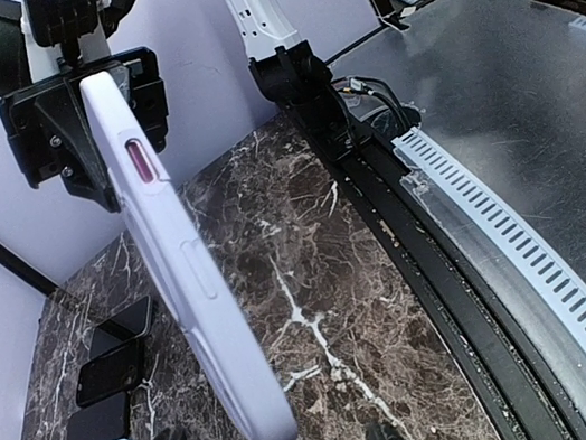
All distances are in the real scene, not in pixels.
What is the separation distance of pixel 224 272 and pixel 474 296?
1.024 feet

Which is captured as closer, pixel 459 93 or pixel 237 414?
pixel 237 414

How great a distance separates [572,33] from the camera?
0.426 meters

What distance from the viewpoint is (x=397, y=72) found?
1.895ft

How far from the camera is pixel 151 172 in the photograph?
0.365 feet

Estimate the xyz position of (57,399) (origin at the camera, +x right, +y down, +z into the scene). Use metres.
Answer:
(-0.394, 0.299, 0.510)

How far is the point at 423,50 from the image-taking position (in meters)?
0.582

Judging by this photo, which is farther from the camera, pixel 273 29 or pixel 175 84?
pixel 175 84

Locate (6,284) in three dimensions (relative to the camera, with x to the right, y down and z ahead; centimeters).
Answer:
(-67.8, 14.6, 72.2)

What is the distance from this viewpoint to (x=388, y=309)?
341 mm

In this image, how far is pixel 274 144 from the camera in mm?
631

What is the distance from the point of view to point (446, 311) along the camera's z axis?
1.033 ft

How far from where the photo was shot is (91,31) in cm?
16.4

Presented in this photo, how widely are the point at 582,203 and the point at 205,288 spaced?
0.352m

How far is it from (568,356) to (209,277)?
0.277 m

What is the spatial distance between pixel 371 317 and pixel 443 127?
0.258 m

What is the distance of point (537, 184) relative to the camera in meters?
0.330

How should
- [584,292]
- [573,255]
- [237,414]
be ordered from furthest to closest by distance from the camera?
[573,255] > [584,292] > [237,414]

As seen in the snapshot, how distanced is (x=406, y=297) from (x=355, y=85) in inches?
14.67

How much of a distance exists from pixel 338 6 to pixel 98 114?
0.695 metres

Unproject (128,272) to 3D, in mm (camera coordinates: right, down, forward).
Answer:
(-290, 91, 629)

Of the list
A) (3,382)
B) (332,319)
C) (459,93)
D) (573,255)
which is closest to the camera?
(573,255)

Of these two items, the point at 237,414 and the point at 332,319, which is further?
the point at 332,319
